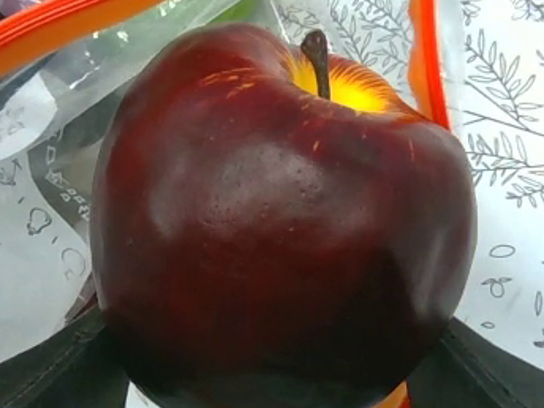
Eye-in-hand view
> How far does the spot at pixel (x=355, y=168) lie from the point of view of this shot?
9.5 centimeters
> What's the as-the-crow-flies distance from the spot at pixel (x=355, y=168) to the spot at pixel (x=182, y=220)?
2.8 centimeters
> Compare the depth of the spot at pixel (x=71, y=18) and the spot at pixel (x=492, y=201). Which is farther?
The spot at pixel (x=492, y=201)
> Is the spot at pixel (x=502, y=35) nearer the camera than the spot at pixel (x=182, y=220) is? Return a boolean.
False
> How far is the spot at pixel (x=389, y=98) from me, looking through this camera?
12.5 centimeters
> What is the depth value of the spot at pixel (x=70, y=13)?
11.5 centimeters
> Calculate the distance from the spot at pixel (x=70, y=13) to the spot at pixel (x=389, y=98).
6.3 centimeters
